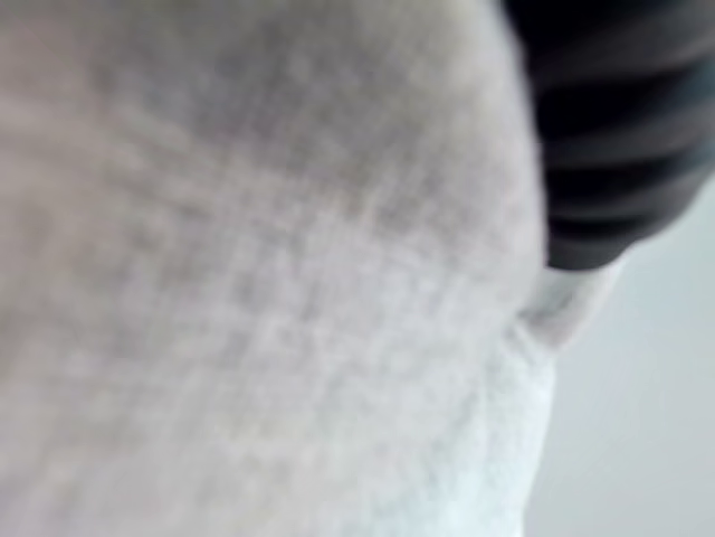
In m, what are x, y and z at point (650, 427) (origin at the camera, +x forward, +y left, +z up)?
(0.450, -0.381, -0.199)

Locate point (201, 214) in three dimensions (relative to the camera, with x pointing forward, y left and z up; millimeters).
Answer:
(37, 18, 7)

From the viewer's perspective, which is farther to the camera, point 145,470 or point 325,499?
point 325,499

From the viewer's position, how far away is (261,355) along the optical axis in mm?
43

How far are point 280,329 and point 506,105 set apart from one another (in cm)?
5.8

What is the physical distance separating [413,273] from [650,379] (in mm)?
571

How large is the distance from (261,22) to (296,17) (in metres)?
0.018

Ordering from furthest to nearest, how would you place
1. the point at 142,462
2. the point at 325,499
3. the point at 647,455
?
1. the point at 647,455
2. the point at 325,499
3. the point at 142,462

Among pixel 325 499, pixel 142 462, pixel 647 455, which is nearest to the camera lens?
pixel 142 462

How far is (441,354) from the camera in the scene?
7.1 centimetres

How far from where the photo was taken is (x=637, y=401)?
46.4 cm

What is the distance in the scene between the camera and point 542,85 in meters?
0.062

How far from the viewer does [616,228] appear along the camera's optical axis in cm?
6.4

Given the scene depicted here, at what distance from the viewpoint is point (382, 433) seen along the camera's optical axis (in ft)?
0.212

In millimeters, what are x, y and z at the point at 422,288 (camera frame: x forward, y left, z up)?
(64, -11, -2)

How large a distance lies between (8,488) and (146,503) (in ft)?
0.037

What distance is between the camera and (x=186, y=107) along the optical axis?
0.203 feet

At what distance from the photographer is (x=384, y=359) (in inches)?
2.52

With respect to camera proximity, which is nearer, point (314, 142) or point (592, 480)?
point (314, 142)

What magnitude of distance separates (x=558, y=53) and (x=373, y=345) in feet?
0.171

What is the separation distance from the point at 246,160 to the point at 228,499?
42 millimetres

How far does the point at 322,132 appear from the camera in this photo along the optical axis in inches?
1.65

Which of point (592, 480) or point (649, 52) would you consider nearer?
point (649, 52)
